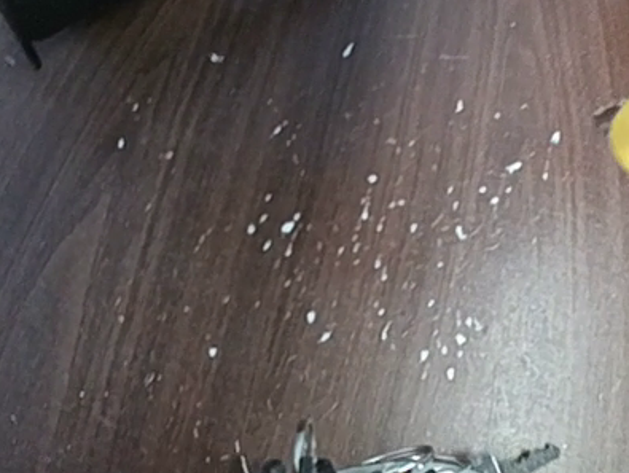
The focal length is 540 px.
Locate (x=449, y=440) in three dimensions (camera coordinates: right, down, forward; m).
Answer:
(0.053, 0.080, 0.197)

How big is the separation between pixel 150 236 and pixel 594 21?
0.949 ft

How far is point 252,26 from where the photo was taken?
0.891 feet

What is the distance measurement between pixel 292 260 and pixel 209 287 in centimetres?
3.6

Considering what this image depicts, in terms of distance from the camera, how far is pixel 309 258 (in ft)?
0.734

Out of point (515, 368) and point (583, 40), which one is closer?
point (515, 368)

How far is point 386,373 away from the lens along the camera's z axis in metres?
0.207

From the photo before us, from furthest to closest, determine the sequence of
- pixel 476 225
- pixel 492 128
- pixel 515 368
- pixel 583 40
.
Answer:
pixel 583 40 → pixel 492 128 → pixel 476 225 → pixel 515 368

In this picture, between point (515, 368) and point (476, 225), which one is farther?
point (476, 225)

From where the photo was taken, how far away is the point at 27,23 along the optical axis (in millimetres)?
207

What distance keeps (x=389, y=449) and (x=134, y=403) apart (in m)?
0.101

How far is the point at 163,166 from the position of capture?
0.238 m

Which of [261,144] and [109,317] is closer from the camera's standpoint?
[109,317]

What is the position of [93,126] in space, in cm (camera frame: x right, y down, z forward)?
(-10.9, -5.4, 24.5)

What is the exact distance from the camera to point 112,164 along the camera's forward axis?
0.237 metres

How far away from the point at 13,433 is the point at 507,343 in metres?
0.210

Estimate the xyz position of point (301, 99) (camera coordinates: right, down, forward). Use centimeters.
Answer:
(-0.6, -6.6, 25.4)

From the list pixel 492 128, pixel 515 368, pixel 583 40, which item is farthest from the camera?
pixel 583 40

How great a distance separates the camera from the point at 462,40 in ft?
0.898

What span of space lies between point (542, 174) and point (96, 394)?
22.4cm

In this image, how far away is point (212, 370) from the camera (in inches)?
8.05

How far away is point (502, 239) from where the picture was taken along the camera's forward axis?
230mm

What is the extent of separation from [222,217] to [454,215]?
0.336 ft
